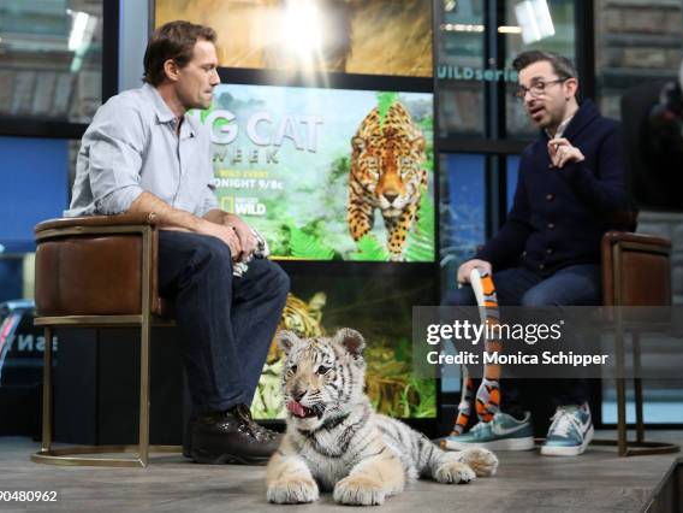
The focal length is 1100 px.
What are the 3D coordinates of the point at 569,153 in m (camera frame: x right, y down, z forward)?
(0.74, -0.33, 3.58)

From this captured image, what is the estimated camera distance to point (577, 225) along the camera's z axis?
3924mm

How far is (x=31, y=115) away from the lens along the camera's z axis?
16.0 ft

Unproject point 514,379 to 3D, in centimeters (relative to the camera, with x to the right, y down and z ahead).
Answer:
(63, 45, 406)

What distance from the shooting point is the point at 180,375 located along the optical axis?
405cm

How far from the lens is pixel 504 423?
3.92m

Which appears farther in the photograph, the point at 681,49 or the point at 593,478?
the point at 681,49

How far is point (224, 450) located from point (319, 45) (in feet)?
6.32

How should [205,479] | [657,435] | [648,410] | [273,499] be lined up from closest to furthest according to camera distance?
[273,499] → [205,479] → [657,435] → [648,410]

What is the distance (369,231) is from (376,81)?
24.1 inches

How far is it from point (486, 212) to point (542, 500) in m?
3.10

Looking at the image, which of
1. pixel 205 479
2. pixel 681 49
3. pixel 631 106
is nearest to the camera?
pixel 631 106

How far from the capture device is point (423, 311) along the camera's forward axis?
442cm

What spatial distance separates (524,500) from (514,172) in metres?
3.07

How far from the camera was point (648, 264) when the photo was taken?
3786 millimetres

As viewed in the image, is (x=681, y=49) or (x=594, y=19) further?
(x=681, y=49)

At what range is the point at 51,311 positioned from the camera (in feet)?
10.9

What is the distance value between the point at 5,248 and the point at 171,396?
4.45 ft

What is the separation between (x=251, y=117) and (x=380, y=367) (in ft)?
3.68

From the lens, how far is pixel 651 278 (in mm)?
3784

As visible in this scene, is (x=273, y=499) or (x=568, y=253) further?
(x=568, y=253)

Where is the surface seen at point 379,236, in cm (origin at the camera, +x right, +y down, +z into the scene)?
(15, -8, 444)

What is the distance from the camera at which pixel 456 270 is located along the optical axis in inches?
212
